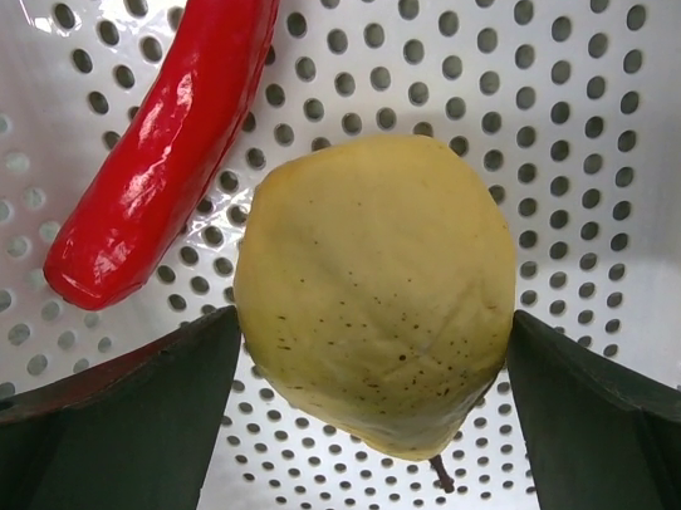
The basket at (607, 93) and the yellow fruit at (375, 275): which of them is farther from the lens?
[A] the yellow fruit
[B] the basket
B
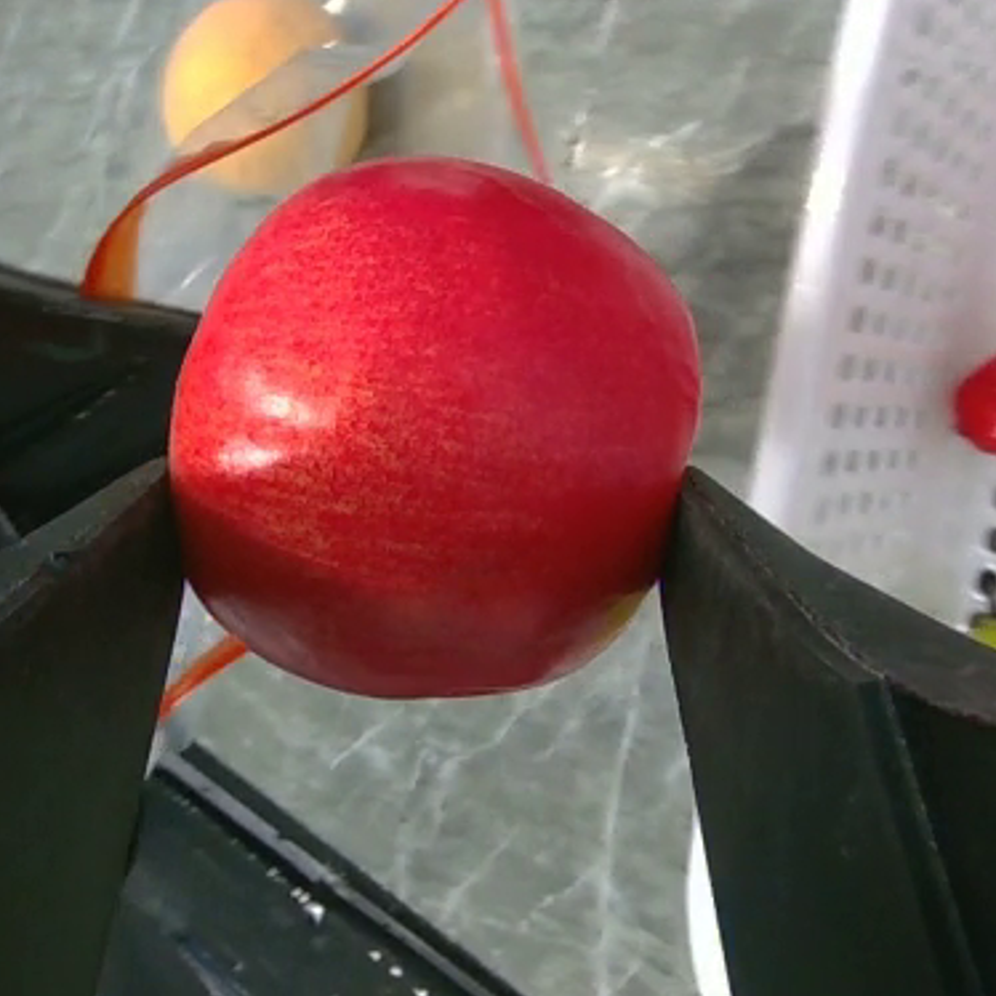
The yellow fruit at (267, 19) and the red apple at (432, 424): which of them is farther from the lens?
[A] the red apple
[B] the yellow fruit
B
